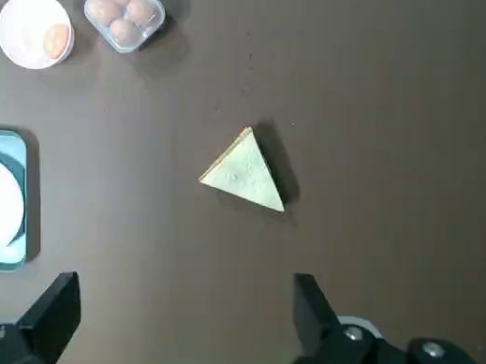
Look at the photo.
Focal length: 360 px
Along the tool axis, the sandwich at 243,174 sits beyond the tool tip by 42 cm.
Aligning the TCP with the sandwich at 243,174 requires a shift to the right.
